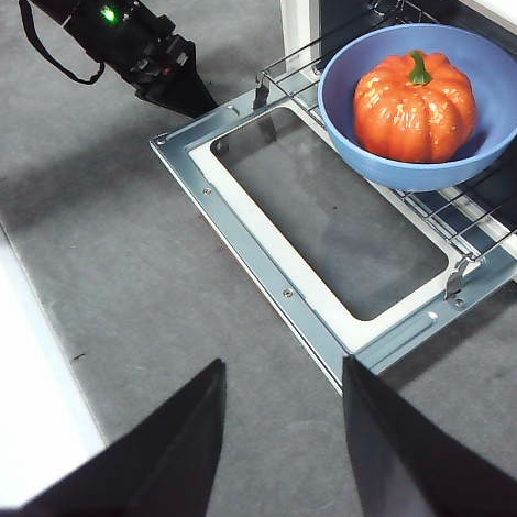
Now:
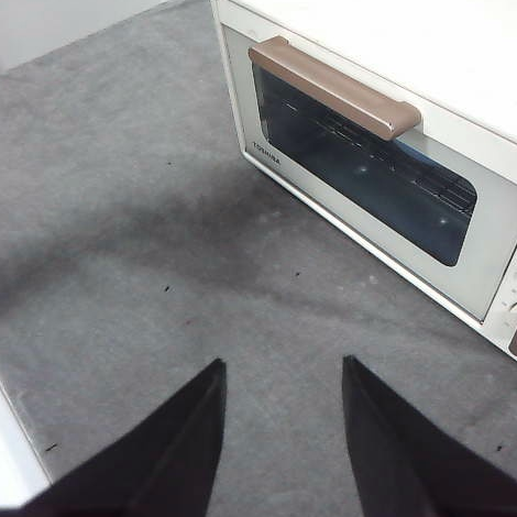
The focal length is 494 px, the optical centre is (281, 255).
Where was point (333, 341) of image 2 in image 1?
[366, 279]
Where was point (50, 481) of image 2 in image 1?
[79, 391]
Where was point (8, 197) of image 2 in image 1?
[46, 108]
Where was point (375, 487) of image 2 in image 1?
on the gripper
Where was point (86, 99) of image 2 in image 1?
hidden
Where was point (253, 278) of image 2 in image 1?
[289, 211]
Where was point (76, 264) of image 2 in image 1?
[111, 181]
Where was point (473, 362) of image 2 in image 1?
[510, 315]
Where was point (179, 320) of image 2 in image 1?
[211, 246]
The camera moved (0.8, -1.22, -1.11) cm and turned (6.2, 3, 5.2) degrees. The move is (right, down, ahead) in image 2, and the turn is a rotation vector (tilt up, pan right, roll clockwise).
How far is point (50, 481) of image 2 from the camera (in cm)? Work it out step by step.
In image 1: (79, 391)
Lens distortion: small
Without the rotation = (79, 391) rotated by (-6.2, -3, -5.2) degrees = (56, 475)
Parallax in x = 56 - 50 = 6 px, too small to triangulate
Depth ~ 36.7 cm
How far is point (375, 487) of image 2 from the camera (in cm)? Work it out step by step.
In image 1: it moves with the camera, so can't triangulate
Depth ~ 9.4 cm
